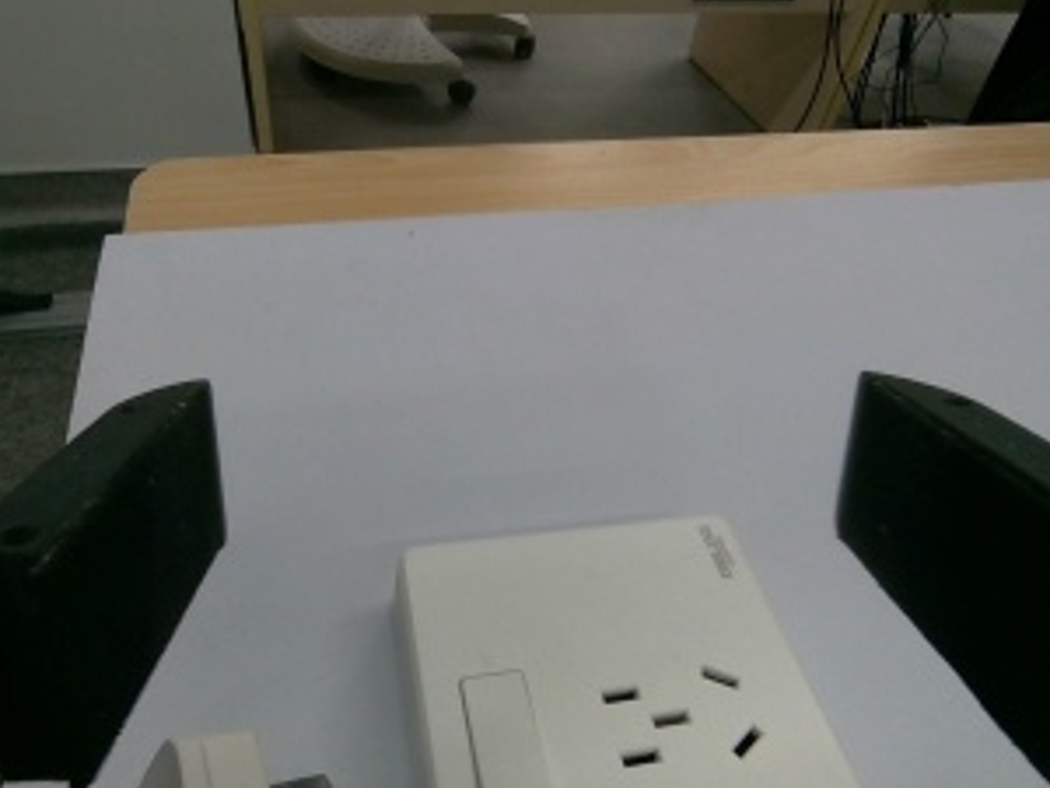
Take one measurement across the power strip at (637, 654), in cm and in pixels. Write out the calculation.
Actual size ~ 8.6 cm
Endpoints: (407, 654), (789, 654)
Apparent size = 789 - 407 = 382 px
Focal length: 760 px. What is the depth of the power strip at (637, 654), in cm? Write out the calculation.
Depth = focal length * actual size / apparent size = 760 * 8.6 / 382 = 17.1 cm
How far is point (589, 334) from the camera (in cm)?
28.1
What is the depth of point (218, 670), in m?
0.18
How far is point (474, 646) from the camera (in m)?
0.17
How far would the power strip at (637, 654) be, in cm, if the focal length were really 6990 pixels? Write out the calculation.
Depth = focal length * actual size / apparent size = 6990 * 8.6 / 382 = 157.4 cm
